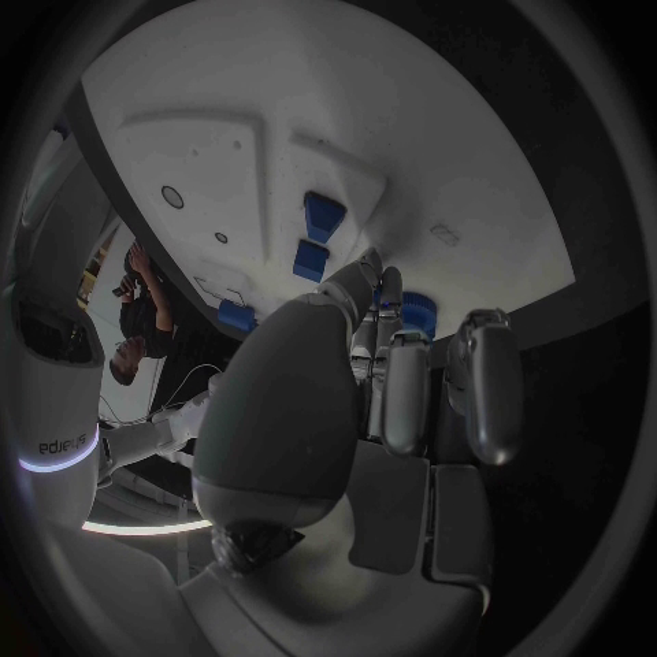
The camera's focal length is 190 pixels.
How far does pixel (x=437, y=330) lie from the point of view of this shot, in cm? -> 19.6cm
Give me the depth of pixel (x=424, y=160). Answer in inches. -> 2.6in
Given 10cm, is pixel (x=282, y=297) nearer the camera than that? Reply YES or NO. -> NO
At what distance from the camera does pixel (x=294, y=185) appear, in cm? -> 8.7cm
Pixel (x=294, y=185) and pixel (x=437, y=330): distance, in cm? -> 19.2cm
